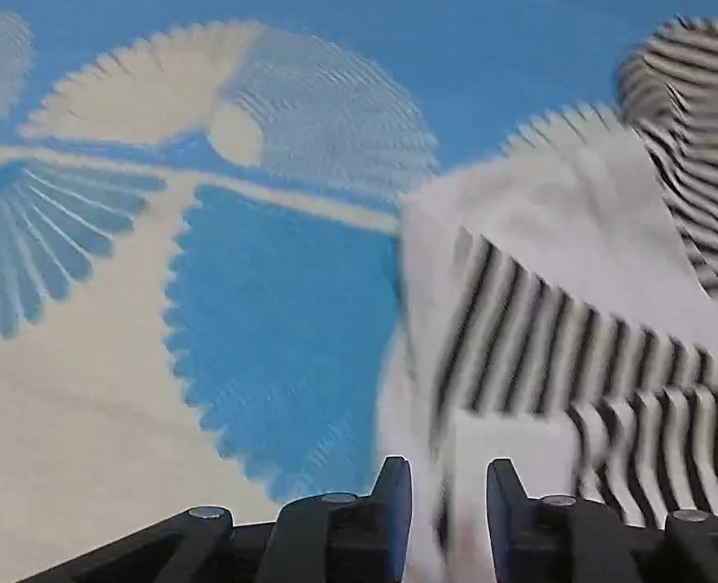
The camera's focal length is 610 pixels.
- Between the point at <550, 431> and the point at <667, 141>, which is at greater depth?
= point at <667, 141>
- Between the point at <2, 276> and the point at <297, 6>, which is at greater depth?
= point at <297, 6>
- Between the point at <347, 304> and the point at <149, 455>, which is at greater depth?
= point at <347, 304>
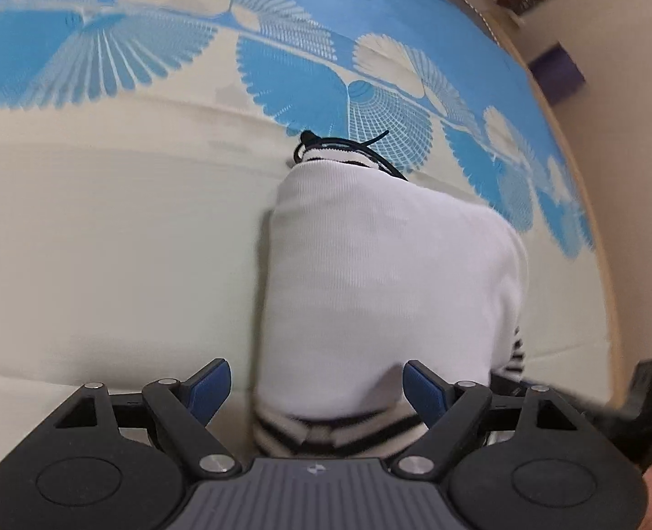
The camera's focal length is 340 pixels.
- Between the point at <179, 76> and the point at <566, 194>, which is at greater depth?
= point at <566, 194>
- Between the point at <434, 218> and the point at <548, 348>, which is at greater depth?
= point at <548, 348>
- Between the point at <94, 103> and the point at <452, 481>, which is at greater depth?
= point at <94, 103>
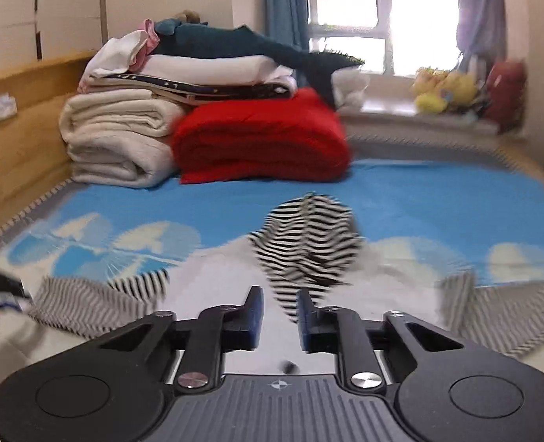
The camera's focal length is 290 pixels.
- Between the point at <269, 147> and the point at <328, 259>, which is at greater depth?
= point at <269, 147>
- Between the point at <204, 298> and the point at <239, 208>, which is at greater depth?
= point at <239, 208>
- Between the point at <447, 183> and the point at <420, 329>, which is at greater depth?
= point at <447, 183>
